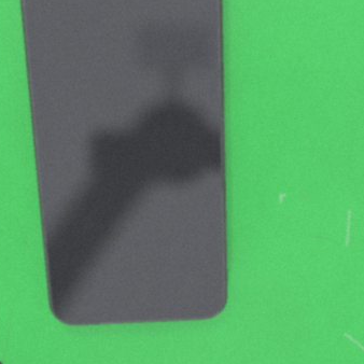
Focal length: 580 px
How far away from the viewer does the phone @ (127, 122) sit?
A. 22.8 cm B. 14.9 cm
A
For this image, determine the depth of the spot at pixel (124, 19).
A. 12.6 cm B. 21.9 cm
B
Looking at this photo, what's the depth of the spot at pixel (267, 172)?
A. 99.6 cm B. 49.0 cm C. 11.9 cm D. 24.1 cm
D
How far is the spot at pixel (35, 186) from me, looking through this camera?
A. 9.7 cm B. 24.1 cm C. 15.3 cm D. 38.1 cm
B
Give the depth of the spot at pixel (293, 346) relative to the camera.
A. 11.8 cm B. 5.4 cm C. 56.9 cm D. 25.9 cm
D
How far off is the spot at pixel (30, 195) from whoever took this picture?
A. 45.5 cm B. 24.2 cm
B
